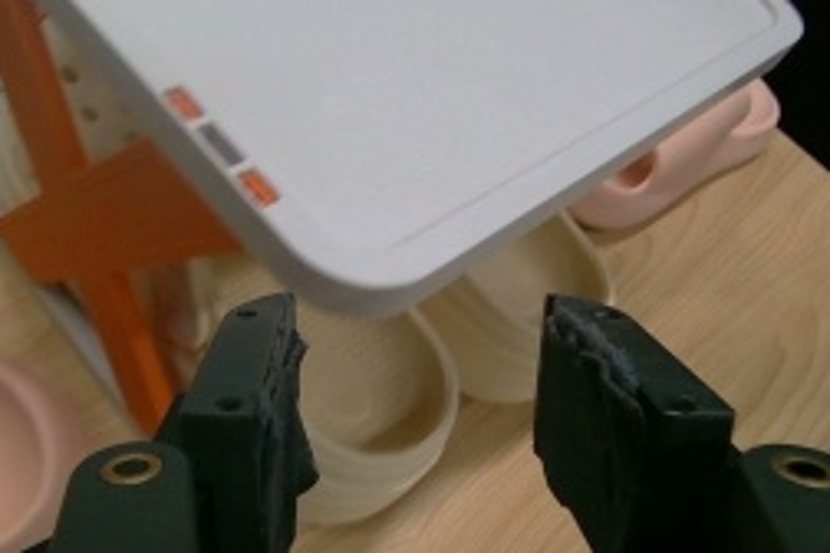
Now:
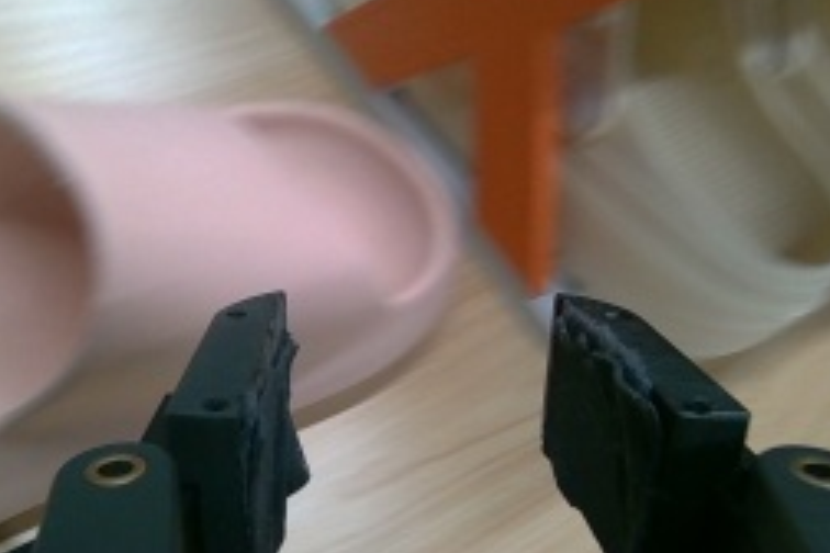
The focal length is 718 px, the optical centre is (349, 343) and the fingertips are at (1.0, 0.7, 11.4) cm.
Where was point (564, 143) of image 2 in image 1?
[179, 346]
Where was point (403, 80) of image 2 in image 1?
[51, 282]
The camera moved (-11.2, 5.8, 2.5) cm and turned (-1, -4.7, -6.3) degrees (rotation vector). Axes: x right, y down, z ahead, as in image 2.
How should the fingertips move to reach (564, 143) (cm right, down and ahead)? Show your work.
In image 1: (179, 346)
Lens distortion: small
With the camera's turn undone = (179, 346) rotated by (1, 4.7, 6.3) degrees = (241, 318)
Parallax in x = 241 − 564 = -323 px
Pixels from centre = 241 − 349 = -108 px
Depth = (focal length × move right − pixels from centre × move ahead) / parallax = (718 × (-11.2) − (-108) × 2.5) / (-323) = (-8041.6 − (-270)) / (-323) = -7771.6 / (-323) = 24.1 cm
Right of the camera = (x − centre x) × depth / focal length = (564 − 349) × 24.1 / 718 = 7.2 cm
Down from the camera = (y − centre y) × depth / focal length = (143 − 343) × 24.1 / 718 = -6.7 cm
From the fingertips = (right, down, depth) − fingertips = (7.2, -6.7, 24.1) − (1.0, 0.7, 11.4) = (6.2, -7.4, 12.7) cm
Between the fingers? no
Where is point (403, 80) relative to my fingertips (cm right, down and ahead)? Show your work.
In image 1: (51, 282)
Lens distortion: small
With the camera's turn undone = (51, 282) rotated by (1, 4.7, 6.3) degrees = (126, 243)
Parallax in x = 126 − 403 = -277 px
Pixels from centre = 126 − 349 = -223 px
Depth = (focal length × move right − pixels from centre × move ahead) / parallax = (718 × (-11.2) − (-223) × 2.5) / (-277) = (-8041.6 − (-557.5)) / (-277) = -7484.1 / (-277) = 27.0 cm
Right of the camera = (x − centre x) × depth / focal length = (403 − 349) × 27.0 / 718 = 2.0 cm
Down from the camera = (y − centre y) × depth / focal length = (80 − 343) × 27.0 / 718 = -9.9 cm
From the fingertips = (right, down, depth) − fingertips = (2.0, -9.9, 27.0) − (1.0, 0.7, 11.4) = (1.0, -10.6, 15.6) cm
Between the fingers? no
